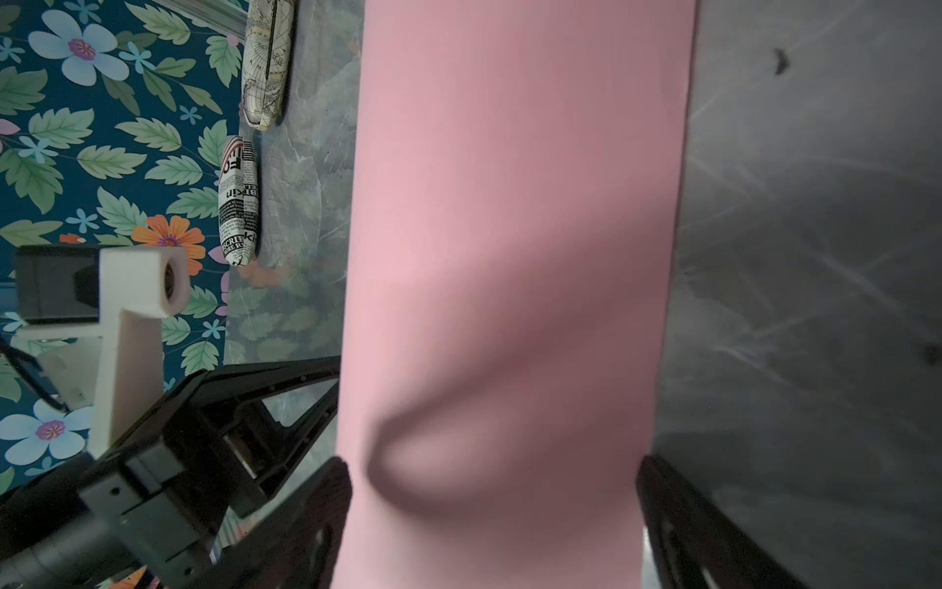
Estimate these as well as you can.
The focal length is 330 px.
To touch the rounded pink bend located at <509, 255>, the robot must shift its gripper 1 cm right, 5 cm up and 2 cm forward.
